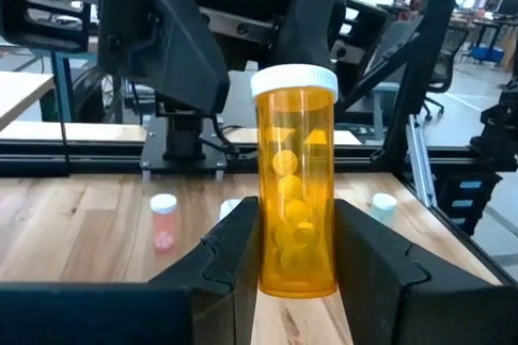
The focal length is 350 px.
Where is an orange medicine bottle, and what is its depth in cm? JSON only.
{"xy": [297, 184], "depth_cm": 9.4}
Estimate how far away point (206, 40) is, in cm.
12.3
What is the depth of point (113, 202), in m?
0.449
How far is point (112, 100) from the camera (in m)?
2.435
